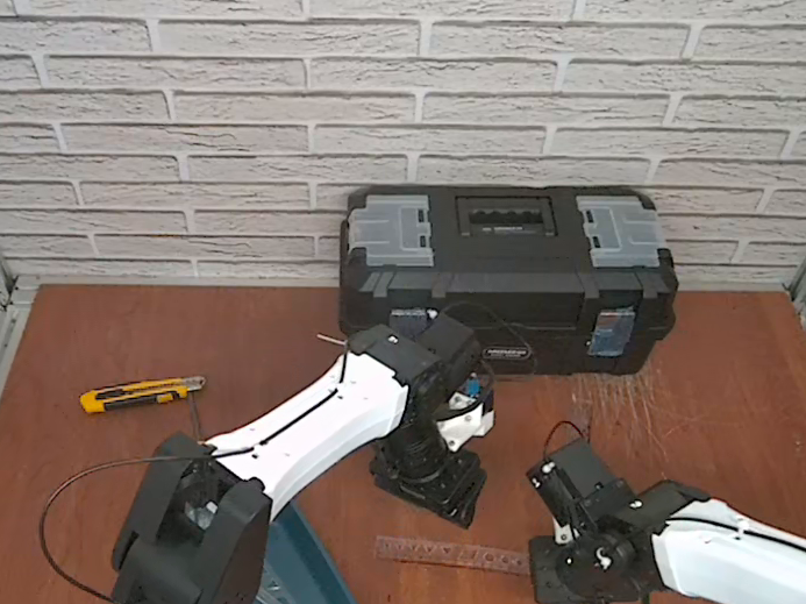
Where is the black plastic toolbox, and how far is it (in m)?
(494, 278), 0.995 m
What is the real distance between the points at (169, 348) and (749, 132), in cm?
80.9
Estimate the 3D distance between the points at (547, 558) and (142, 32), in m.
0.734
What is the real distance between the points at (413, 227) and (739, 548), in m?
0.590
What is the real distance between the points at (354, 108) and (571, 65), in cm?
26.6
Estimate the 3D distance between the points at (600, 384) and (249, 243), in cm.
53.0
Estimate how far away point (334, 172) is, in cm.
112.6
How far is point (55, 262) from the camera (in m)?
1.248
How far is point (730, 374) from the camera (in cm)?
113.3
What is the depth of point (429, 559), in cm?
96.0
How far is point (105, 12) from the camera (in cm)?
95.1
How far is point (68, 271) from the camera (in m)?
1.256
